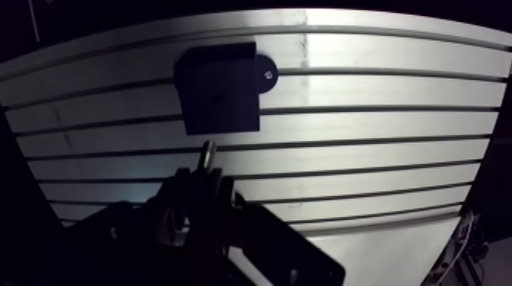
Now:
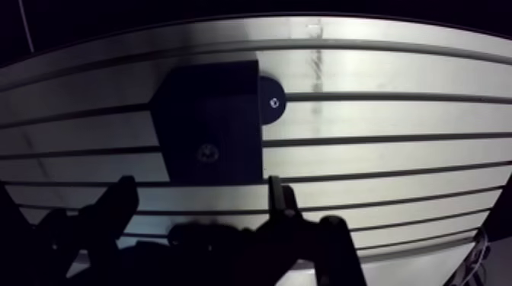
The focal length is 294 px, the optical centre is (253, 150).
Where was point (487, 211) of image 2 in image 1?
[468, 185]
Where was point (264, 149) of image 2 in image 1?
[261, 116]
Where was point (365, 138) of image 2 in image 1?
[347, 108]
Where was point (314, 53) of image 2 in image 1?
[301, 36]
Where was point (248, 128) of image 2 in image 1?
[248, 86]
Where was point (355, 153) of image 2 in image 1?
[339, 121]
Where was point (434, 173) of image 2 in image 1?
[412, 143]
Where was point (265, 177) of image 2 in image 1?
[262, 141]
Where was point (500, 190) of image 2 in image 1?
[478, 164]
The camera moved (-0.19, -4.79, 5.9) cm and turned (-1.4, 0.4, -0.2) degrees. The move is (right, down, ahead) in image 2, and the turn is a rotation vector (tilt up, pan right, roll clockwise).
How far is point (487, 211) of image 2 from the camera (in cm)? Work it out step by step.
Match in image 1: (468, 185)
Lens distortion: too large to triangulate
Estimated depth ≈ 36.5 cm
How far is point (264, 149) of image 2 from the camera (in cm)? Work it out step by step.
Match in image 1: (261, 116)
Lens distortion: small
Without the rotation = (261, 116) rotated by (1.4, -0.4, 0.2) degrees = (259, 109)
Parallax in y = 109 − 149 = -40 px
Pixels from centre = 109 − 150 = -41 px
Depth = (focal length × move down − pixels from centre × move ahead) ÷ parallax = (294 × (-4.79) − (-41) × 5.9) ÷ (-40) = (-1408.26 − (-241.9)) ÷ (-40) = -1166.36 ÷ (-40) = 29.2 cm
